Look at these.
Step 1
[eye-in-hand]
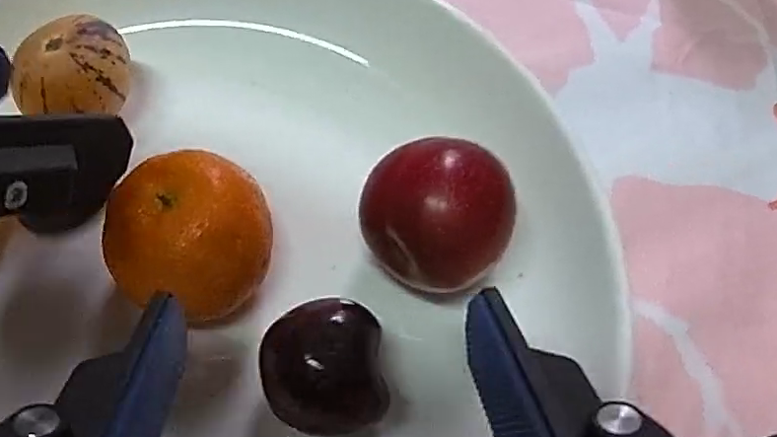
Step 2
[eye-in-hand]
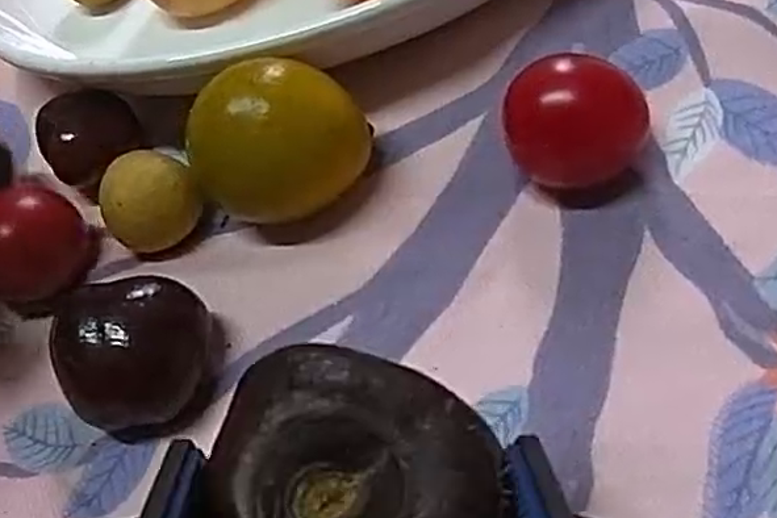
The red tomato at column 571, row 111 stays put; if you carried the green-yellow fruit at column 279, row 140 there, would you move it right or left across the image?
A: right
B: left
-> A
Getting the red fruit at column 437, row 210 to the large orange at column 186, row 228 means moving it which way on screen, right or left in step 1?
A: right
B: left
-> B
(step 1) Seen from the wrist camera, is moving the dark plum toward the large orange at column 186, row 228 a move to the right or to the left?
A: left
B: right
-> A
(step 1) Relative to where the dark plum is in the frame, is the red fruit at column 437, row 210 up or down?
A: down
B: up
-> B
